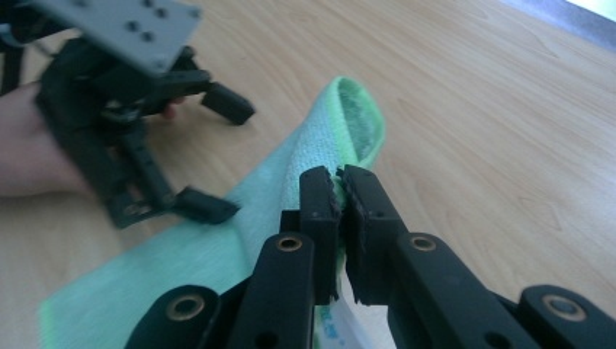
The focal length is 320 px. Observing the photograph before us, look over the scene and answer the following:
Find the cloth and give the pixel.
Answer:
(330, 134)

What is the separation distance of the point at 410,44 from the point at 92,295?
35.1 cm

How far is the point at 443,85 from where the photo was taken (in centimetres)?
29.5

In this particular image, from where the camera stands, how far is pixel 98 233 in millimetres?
225

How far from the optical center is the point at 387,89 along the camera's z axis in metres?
0.294

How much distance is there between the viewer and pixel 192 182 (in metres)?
0.245

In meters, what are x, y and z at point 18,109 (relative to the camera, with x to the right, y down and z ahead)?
(-0.158, -0.035, 0.172)

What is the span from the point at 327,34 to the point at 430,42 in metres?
0.110

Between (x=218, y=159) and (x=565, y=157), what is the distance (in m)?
0.275

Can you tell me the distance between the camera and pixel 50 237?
22.4 centimetres

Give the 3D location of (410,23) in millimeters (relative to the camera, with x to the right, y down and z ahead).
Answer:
(115, -167, 351)

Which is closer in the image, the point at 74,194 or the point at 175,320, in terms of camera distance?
the point at 175,320

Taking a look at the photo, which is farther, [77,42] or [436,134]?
[436,134]

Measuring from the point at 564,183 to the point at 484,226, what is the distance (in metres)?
0.076

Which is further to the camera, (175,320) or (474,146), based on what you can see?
(474,146)

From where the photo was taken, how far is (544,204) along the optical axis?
0.738 feet

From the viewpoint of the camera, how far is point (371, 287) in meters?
0.076

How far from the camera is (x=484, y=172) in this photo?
0.241 metres
